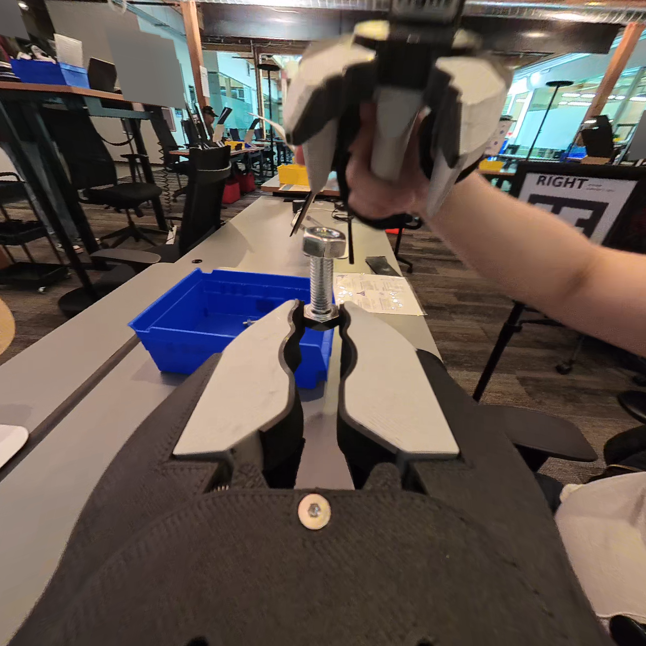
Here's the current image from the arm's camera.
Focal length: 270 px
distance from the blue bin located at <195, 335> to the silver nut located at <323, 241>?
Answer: About 33.8 cm
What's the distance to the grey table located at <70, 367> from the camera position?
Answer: About 45.3 cm
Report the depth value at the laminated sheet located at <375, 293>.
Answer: About 72.6 cm
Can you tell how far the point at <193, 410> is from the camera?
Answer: About 7.4 cm
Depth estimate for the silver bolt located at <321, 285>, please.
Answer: About 11.5 cm
